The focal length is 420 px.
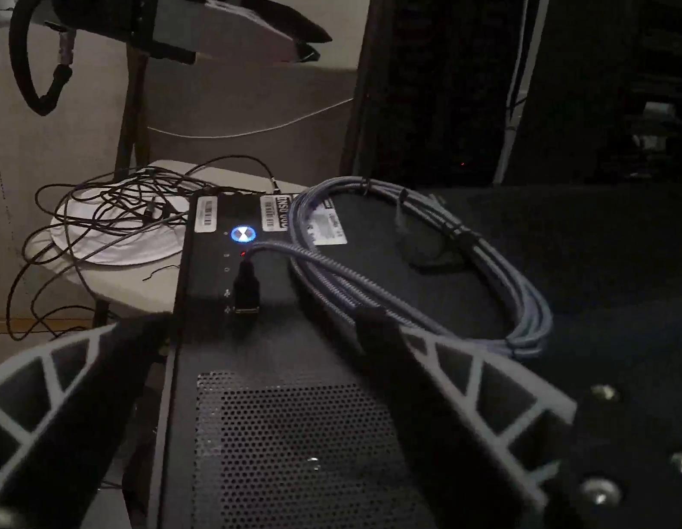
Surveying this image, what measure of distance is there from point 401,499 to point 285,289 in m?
0.131

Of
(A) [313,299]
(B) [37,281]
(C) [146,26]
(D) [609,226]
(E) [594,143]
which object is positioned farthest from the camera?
(B) [37,281]

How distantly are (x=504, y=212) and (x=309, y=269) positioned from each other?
0.614ft

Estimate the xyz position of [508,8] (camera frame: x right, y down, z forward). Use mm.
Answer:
(417, -597, 944)

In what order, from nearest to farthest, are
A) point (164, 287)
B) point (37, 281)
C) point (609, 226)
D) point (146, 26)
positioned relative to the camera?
point (146, 26)
point (609, 226)
point (164, 287)
point (37, 281)

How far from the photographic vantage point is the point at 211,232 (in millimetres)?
296

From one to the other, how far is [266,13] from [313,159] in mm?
955

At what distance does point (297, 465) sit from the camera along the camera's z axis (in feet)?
0.595

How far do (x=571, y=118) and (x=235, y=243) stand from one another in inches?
15.08

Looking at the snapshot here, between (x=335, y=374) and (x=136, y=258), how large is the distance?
47.0 cm

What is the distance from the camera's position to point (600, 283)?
0.983 feet

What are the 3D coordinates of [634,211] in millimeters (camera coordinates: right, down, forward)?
(271, -44, 386)

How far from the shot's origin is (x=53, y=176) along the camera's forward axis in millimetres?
854

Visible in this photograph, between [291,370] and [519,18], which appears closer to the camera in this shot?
[291,370]

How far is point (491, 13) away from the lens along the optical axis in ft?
3.100

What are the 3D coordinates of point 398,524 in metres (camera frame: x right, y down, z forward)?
(0.024, 0.102, 0.167)

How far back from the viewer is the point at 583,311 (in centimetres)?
27.6

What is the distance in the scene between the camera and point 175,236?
0.625 m

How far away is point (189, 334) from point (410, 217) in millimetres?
196

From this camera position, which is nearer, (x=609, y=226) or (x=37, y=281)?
(x=609, y=226)

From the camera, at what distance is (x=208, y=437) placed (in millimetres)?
182

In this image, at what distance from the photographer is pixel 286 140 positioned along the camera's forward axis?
3.848 ft

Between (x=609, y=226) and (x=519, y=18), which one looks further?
(x=519, y=18)
